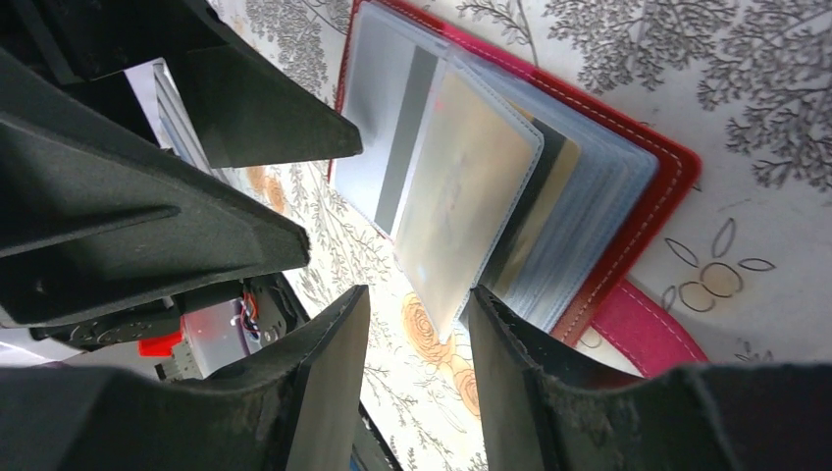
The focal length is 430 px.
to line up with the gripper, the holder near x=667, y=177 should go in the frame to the left.
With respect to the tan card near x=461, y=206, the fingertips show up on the left side of the frame.
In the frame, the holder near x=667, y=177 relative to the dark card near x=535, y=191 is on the right.
